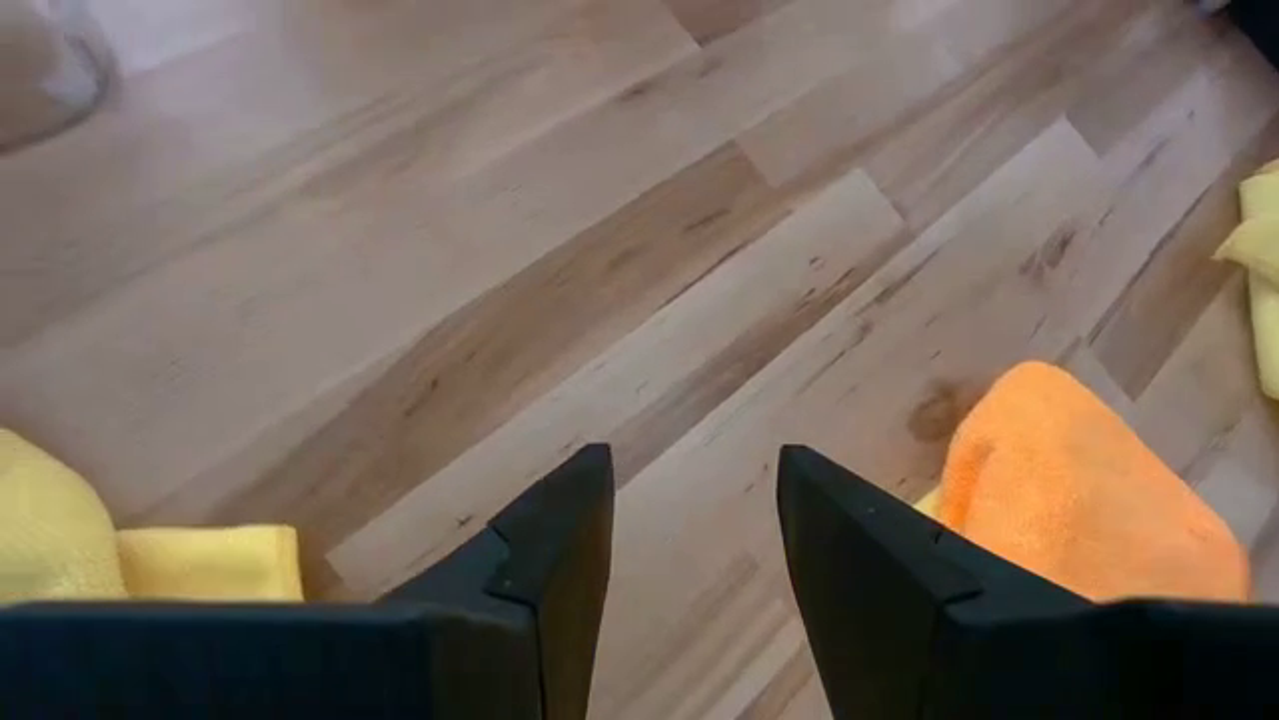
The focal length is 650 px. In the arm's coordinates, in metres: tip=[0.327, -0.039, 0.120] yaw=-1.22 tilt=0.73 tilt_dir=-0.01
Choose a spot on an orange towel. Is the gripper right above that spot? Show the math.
Orange towel: pixel (1064, 497)
Spot straight below the gripper: (563, 533)
Offset right in the picture ≈ 0.172 m
Offset up in the picture ≈ 0.011 m
Picture right, in the arm's axes = (cos(yaw), sin(yaw)) = (cos(-1.22), sin(-1.22)) = (0.344, -0.939)
Picture up, in the arm's axes = (-sin(yaw), cos(yaw)) = (0.939, 0.344)
Move = offset right × picture right + offset up × picture up = 0.172 × (0.344, -0.939) + 0.011 × (0.939, 0.344) = (0.069, -0.158) m
Goal = tip + move = (0.327, -0.039) + (0.069, -0.158) = (0.396, -0.197) m
Distance to move = √(0.069² + (-0.158)²) = 0.172 m
Lined up (within 0.02 m)? 0.172 ≥ 0.02, so no
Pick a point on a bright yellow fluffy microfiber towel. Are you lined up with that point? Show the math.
Bright yellow fluffy microfiber towel: pixel (68, 561)
Spot straight below the gripper: (563, 533)
Offset right in the picture ≈ -0.135 m
Offset up in the picture ≈ -0.010 m
Picture right, in the arm's axes = (cos(yaw), sin(yaw)) = (cos(-1.22), sin(-1.22)) = (0.344, -0.939)
Picture up, in the arm's axes = (-sin(yaw), cos(yaw)) = (0.939, 0.344)
Move = offset right × picture right + offset up × picture up = -0.135 × (0.344, -0.939) + (-0.010) × (0.939, 0.344) = (-0.056, 0.123) m
Goal = tip + move = (0.327, -0.039) + (-0.056, 0.123) = (0.271, 0.084) m
Distance to move = √((-0.056)² + 0.123²) = 0.135 m
Lined up (within 0.02 m)? 0.135 ≥ 0.02, so no
